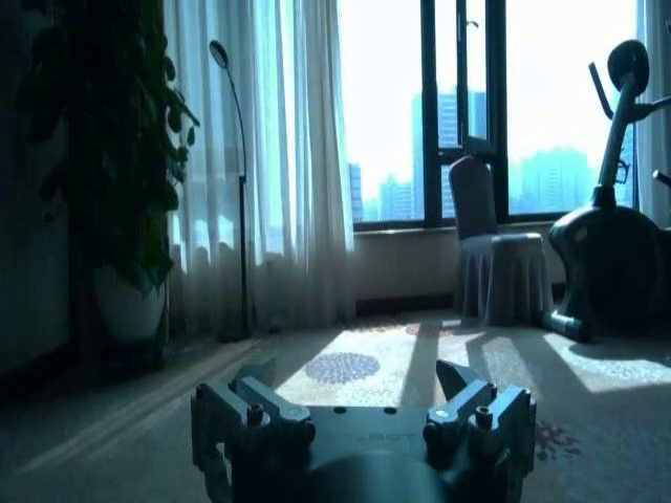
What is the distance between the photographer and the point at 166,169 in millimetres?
1648

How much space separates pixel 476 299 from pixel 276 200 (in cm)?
147.1

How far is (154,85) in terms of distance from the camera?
1665 millimetres

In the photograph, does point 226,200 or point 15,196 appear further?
point 226,200

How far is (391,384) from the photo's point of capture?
1444mm

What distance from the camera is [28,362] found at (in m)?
1.62

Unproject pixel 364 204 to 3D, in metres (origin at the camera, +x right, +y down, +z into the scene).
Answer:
(0.195, -0.314, 2.722)

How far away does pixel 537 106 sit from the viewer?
285.4 centimetres

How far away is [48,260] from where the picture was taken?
5.728 ft

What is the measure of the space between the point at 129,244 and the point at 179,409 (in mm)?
636

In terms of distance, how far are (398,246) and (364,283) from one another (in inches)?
13.46

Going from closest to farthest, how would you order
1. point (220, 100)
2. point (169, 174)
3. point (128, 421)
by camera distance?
1. point (128, 421)
2. point (169, 174)
3. point (220, 100)

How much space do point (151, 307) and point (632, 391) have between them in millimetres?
2067

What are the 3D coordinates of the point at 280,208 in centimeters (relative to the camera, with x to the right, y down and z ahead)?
(-41.3, -25.7, 236.6)

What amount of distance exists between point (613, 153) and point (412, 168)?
1.30m

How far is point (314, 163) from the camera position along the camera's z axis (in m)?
2.35

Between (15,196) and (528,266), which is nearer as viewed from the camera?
(15,196)

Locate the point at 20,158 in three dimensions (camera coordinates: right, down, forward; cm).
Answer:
(-151.0, -35.1, 159.7)

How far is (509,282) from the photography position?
85.15 inches

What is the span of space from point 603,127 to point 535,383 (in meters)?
2.37

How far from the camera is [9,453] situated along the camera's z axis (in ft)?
3.64

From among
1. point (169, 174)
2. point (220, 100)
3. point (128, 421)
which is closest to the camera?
point (128, 421)
